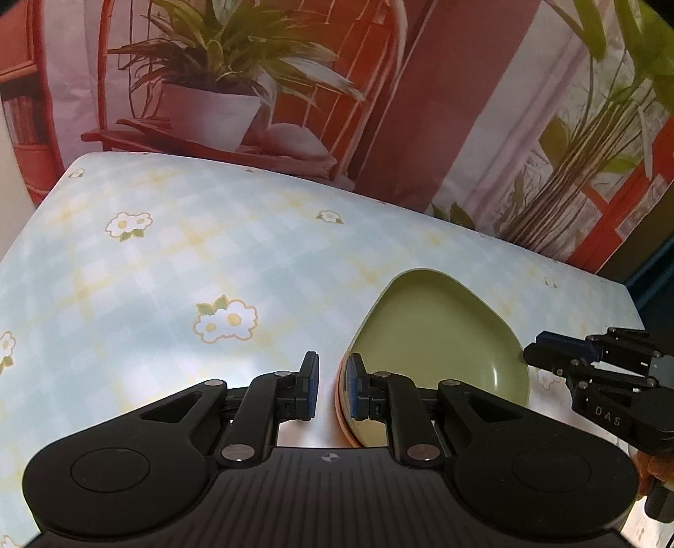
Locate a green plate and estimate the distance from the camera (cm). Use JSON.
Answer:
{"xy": [438, 337], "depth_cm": 21.8}

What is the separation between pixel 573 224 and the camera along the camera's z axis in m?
0.40

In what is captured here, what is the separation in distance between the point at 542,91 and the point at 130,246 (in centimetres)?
48.5

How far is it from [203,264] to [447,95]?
32.9 centimetres

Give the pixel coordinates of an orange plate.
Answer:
[340,415]

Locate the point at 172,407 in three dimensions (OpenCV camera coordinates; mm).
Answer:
(-45, 35, 77)

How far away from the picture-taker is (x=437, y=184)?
0.42m

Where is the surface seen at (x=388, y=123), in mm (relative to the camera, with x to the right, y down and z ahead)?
(73, -202, 355)

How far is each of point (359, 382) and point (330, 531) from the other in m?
0.07

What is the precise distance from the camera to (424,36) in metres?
0.25

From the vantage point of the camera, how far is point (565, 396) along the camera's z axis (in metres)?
0.25

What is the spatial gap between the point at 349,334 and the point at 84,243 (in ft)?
0.83

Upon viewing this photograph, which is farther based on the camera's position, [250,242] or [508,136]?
[508,136]

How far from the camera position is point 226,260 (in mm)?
250

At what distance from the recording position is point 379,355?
0.648 feet

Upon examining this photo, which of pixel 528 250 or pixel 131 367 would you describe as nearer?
pixel 131 367

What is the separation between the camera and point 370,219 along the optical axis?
33.2 centimetres

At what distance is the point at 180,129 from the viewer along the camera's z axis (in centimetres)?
36.9
